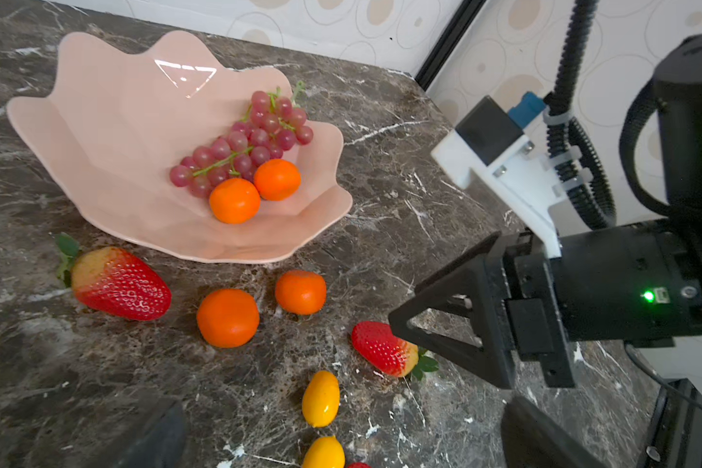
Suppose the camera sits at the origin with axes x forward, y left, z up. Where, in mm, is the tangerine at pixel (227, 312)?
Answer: 226, 79, -52
